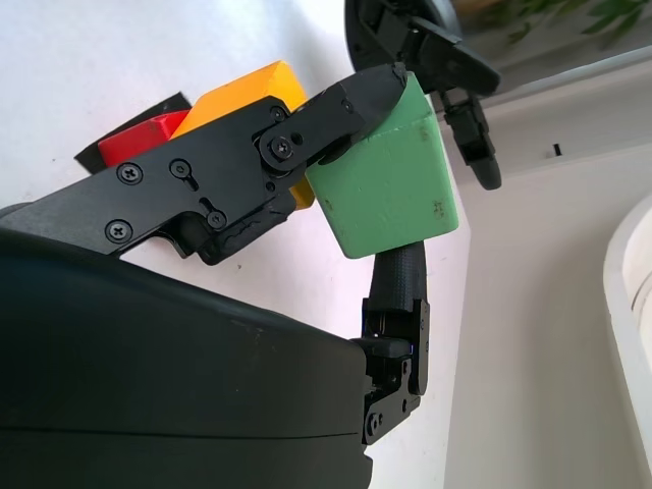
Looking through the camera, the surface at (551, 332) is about 82 centimetres away.
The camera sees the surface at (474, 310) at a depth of 95 centimetres.
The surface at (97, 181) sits 7 centimetres from the camera.
